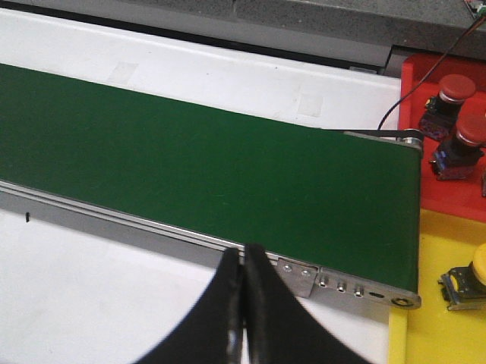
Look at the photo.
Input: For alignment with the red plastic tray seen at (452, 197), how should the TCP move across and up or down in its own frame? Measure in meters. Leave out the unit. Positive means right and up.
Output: (+0.23, -0.10)
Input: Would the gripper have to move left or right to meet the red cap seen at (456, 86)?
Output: right
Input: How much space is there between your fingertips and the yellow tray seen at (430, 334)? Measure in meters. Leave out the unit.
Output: 0.30
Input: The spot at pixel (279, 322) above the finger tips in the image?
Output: no
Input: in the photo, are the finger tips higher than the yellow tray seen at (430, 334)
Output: yes
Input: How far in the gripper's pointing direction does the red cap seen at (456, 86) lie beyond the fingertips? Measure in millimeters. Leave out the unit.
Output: 322
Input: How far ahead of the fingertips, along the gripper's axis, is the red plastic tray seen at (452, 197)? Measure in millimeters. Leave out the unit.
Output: 284
